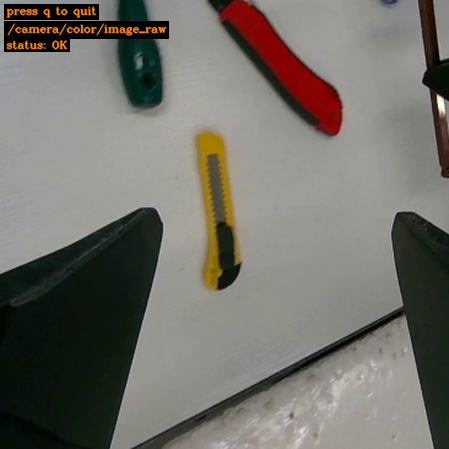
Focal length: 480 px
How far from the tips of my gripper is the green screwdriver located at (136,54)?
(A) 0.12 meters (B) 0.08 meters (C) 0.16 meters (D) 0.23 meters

(D)

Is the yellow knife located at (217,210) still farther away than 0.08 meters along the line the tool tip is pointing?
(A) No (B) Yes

(B)

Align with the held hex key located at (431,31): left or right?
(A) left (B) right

(B)

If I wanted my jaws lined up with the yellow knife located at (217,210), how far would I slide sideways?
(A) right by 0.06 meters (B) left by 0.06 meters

(B)

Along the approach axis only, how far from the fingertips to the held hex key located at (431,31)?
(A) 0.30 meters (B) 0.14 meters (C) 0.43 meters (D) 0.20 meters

(D)

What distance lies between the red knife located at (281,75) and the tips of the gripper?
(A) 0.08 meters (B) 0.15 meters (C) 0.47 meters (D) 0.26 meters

(D)

